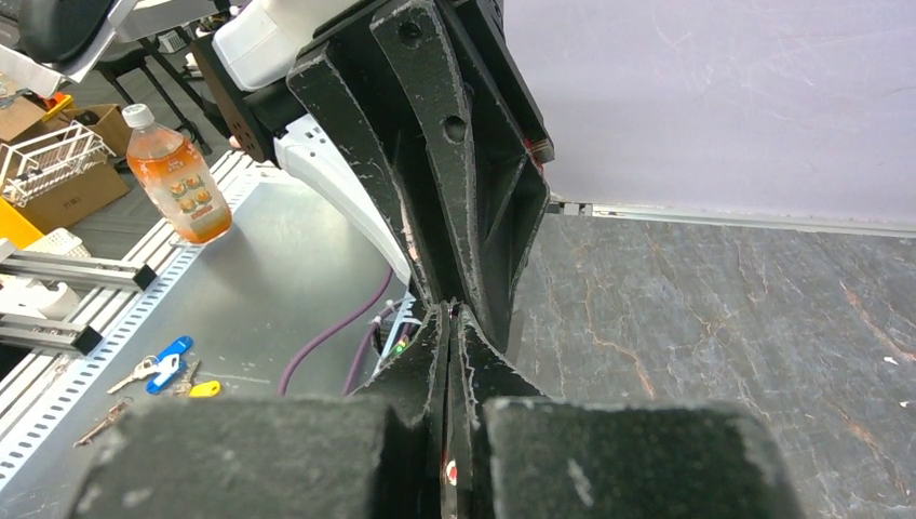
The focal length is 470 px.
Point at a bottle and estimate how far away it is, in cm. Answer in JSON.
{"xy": [173, 173], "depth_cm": 60.4}
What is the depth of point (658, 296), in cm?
54.2
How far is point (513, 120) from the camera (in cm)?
18.4
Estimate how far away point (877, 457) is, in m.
0.399
